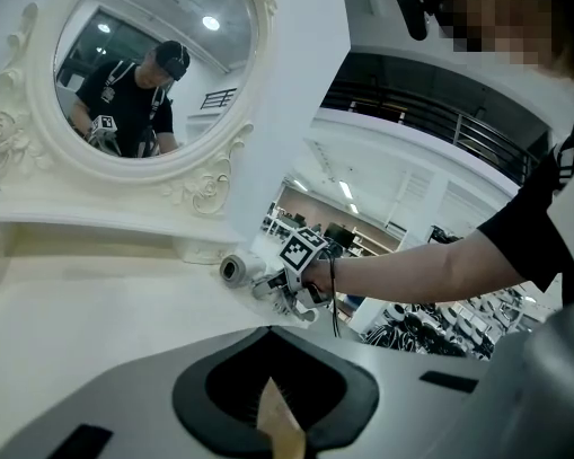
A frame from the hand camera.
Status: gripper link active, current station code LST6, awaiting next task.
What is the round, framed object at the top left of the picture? A mirror.
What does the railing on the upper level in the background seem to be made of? The railing seems to be made of dark metal.
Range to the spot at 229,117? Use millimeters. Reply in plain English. Seen from the camera, the spot at 229,117 lies at a depth of 419 mm.
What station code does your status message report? The status message reports station code LST6.
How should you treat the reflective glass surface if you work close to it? Gently, without knocking or scratching it.
